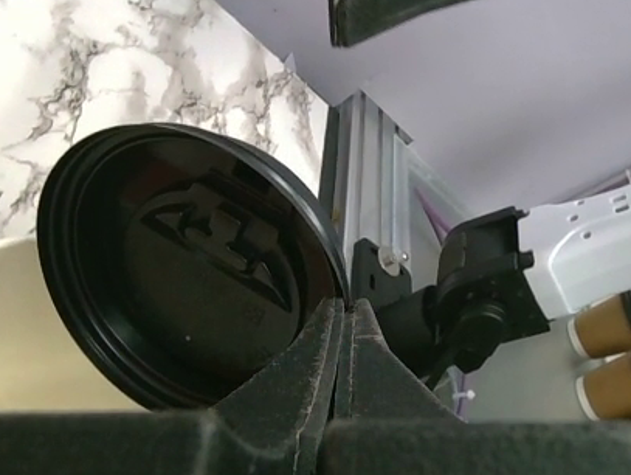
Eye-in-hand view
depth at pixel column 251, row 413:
8 centimeters.
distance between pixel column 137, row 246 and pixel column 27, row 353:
9 centimeters.
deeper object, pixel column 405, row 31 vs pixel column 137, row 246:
Pixel column 405, row 31.
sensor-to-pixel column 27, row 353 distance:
23 centimeters.
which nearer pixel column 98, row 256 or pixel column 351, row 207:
Pixel column 98, row 256.
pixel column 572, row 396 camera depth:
74 centimeters.
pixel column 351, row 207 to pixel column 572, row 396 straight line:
41 centimeters.
